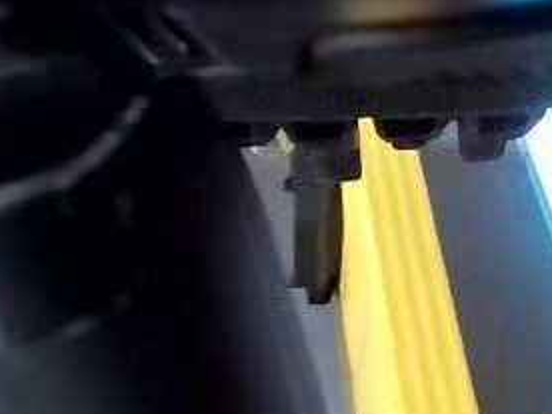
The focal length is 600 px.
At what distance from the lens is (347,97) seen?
7.1cm

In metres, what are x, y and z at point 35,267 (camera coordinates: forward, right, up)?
(0.048, -0.019, -0.005)

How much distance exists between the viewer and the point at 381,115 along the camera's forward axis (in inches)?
3.00

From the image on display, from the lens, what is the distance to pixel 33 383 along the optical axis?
2.03 inches

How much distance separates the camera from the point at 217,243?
61mm

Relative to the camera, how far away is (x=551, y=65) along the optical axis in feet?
0.20

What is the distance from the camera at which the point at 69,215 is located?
49 millimetres

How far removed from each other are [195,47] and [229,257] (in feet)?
0.07

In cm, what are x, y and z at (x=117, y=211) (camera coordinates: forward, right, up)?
(5.1, -1.3, -0.1)

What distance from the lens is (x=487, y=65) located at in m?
0.06

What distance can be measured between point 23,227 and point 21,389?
0.01 meters

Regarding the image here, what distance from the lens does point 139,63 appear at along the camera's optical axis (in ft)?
0.20

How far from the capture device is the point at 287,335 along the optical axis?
71 millimetres

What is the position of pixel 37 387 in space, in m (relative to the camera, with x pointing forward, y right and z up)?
(0.052, -0.020, -0.015)
